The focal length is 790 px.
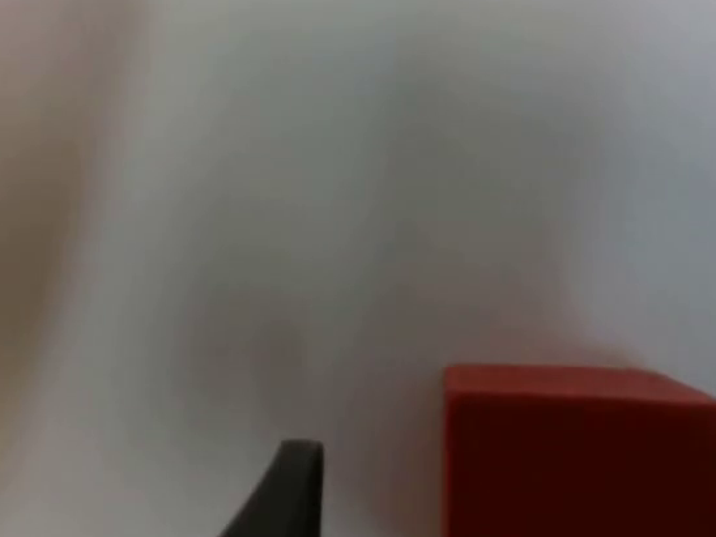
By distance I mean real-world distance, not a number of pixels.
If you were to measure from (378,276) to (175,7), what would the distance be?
0.087m

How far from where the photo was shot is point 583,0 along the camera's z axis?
0.197 metres

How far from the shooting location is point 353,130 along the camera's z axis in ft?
0.656

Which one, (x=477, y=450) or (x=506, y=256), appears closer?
(x=477, y=450)

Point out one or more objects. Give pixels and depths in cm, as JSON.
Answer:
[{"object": "cube", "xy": [585, 471], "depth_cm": 13.9}]

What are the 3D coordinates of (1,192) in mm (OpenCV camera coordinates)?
(-93, -20, 209)

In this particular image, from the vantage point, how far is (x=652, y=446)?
0.138m

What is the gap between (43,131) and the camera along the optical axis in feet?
0.684

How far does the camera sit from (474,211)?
0.196 metres

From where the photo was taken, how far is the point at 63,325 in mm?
205

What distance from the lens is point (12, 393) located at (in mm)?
206

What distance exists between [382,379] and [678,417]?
0.075 meters

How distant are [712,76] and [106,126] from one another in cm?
15.0

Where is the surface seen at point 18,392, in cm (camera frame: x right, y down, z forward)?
(-8.7, 3.2, 20.6)

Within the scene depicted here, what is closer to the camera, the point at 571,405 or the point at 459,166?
the point at 571,405

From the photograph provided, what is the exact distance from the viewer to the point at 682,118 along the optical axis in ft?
0.629

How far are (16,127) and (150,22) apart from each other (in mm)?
45
